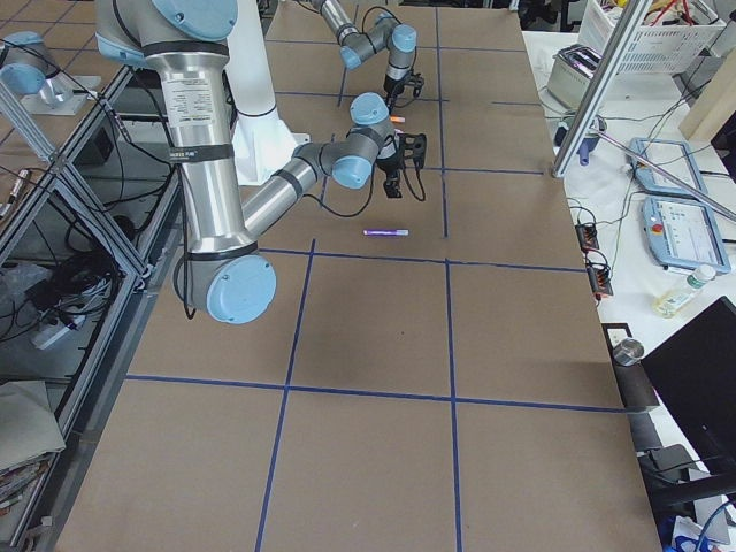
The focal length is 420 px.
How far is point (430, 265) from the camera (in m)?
1.233
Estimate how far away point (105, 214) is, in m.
1.820
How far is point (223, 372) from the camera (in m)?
1.046
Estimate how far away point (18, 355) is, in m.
1.853
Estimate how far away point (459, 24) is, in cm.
206.0
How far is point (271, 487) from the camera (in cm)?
90.1
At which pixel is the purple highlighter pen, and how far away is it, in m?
(369, 231), 1.292 m
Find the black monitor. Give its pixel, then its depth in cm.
(695, 369), 85.3 cm
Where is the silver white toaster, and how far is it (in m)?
(573, 68), 1.741 m
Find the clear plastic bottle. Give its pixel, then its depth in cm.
(666, 305), 123.0 cm
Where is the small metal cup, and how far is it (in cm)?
(628, 352), 108.5 cm
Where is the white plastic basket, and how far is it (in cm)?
(669, 35), 184.0 cm
